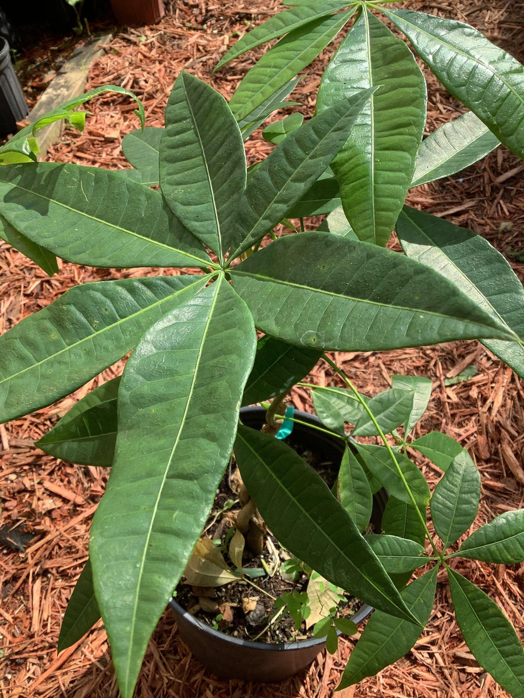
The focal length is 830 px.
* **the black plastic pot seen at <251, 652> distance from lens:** 77.9 centimeters.
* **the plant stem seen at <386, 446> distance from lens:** 65.1 centimeters.
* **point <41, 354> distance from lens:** 51.2 centimeters.
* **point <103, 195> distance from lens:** 54.0 centimeters.
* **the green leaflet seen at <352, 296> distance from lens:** 47.5 centimeters.
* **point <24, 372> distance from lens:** 50.9 centimeters.
